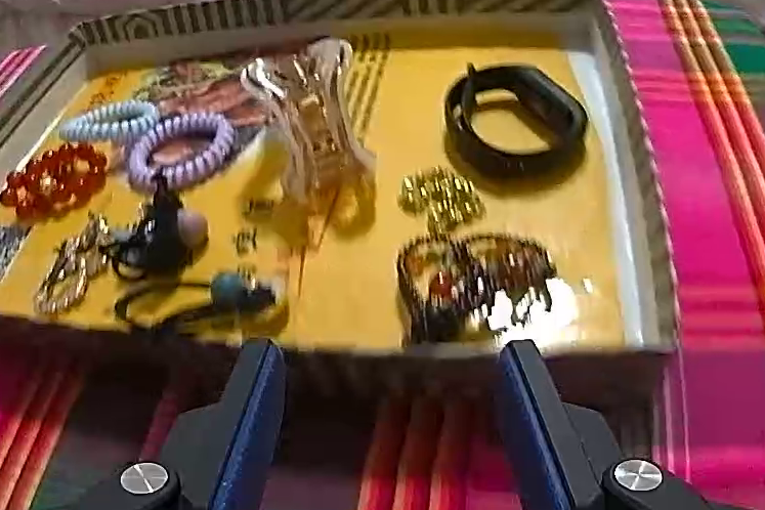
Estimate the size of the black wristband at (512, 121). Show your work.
Actual span ≈ 5.9 cm
Endpoints: (447, 121), (586, 121)
Span in pixels = 586 - 447 = 139 px
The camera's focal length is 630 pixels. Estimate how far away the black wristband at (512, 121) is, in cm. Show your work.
Depth = focal length * actual span / span in pixels = 630 * 5.9 / 139 = 26.7 cm
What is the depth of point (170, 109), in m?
0.334
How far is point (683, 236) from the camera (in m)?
0.223
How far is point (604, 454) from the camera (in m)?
0.083
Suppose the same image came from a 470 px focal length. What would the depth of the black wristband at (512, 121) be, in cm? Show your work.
Depth = focal length * actual span / span in pixels = 470 * 5.9 / 139 = 19.9 cm
